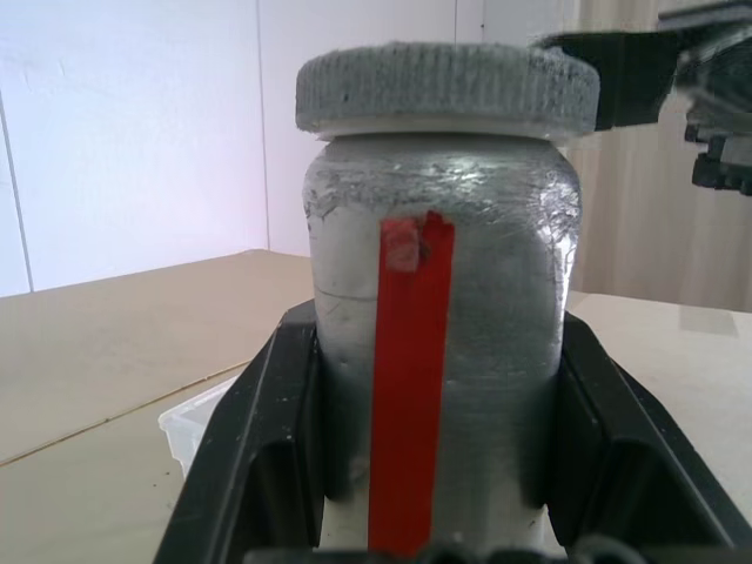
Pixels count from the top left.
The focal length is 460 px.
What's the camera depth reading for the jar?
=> 6.3 centimetres
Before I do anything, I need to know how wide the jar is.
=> 3.6 centimetres
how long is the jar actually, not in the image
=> 6.9 centimetres
